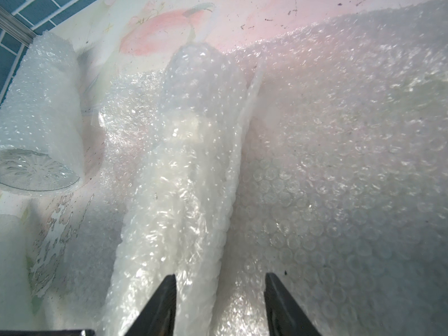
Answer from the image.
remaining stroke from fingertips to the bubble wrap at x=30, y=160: 136 millimetres.
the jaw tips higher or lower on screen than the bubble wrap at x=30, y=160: Lower.
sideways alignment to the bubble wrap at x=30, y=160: 213 millimetres to the left.
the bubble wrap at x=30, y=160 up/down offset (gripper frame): 4 millimetres up.
